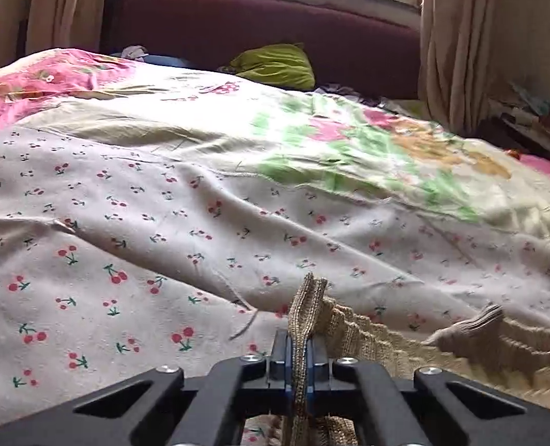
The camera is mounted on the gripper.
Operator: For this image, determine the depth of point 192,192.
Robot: ~0.366 m
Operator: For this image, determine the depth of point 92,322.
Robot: ~0.205 m
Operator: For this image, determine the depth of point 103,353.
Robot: ~0.190 m
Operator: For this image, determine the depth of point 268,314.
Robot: ~0.260 m
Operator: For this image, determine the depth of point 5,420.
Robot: ~0.134 m
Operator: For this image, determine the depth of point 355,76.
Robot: ~1.821 m
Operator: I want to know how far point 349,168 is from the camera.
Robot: ~0.482 m
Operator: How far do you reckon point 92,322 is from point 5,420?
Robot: ~0.082 m
